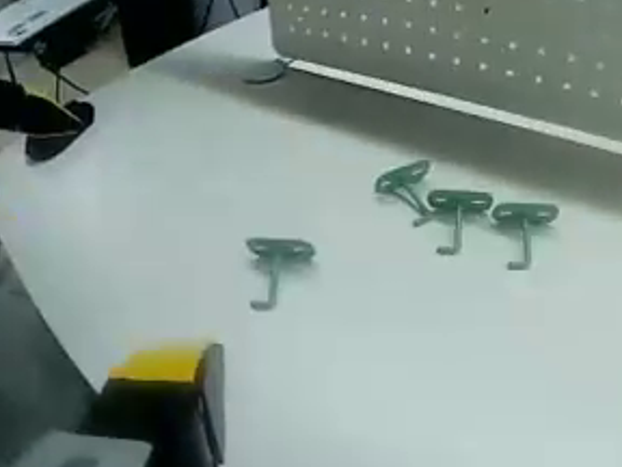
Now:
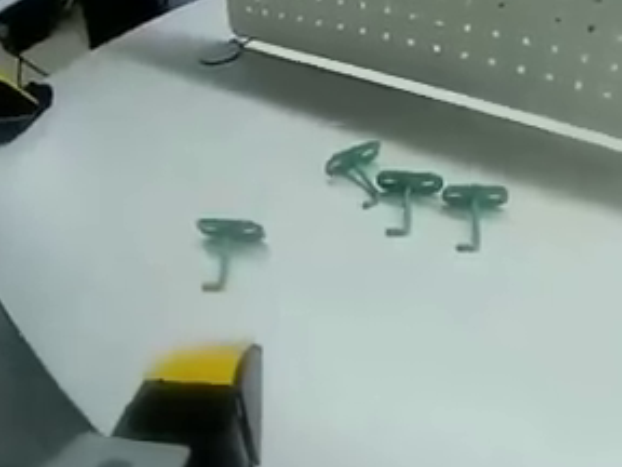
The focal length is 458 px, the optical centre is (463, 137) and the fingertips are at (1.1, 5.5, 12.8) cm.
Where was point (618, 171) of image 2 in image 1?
out of view
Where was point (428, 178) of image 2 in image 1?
[479, 197]
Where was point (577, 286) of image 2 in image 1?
out of view
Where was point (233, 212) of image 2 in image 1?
[283, 232]
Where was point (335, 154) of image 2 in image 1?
[385, 173]
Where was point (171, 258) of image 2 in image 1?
[220, 276]
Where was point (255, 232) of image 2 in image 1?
[306, 251]
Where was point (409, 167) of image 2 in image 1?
[459, 186]
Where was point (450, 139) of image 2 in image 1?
[499, 157]
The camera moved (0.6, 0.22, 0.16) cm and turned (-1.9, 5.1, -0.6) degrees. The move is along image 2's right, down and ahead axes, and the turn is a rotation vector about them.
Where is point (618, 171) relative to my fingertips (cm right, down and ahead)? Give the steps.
In image 1: out of view, so can't triangulate
Depth by eye ~ 36.3 cm
Right of the camera ~ 12.8 cm
Down from the camera ~ 2.8 cm
From the fingertips = (right, down, depth) - fingertips = (12.8, 2.8, 36.3) - (1.1, 5.5, 12.8) = (11.7, -2.7, 23.5) cm
Would closing now pinch that exact spot? no
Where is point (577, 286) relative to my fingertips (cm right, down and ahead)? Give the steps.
In image 1: out of view, so can't triangulate
Depth by eye ~ 26.1 cm
Right of the camera ~ 6.9 cm
Down from the camera ~ 9.0 cm
From the fingertips = (right, down, depth) - fingertips = (6.9, 9.0, 26.1) - (1.1, 5.5, 12.8) = (5.8, 3.5, 13.3) cm
Would closing now pinch that exact spot? no
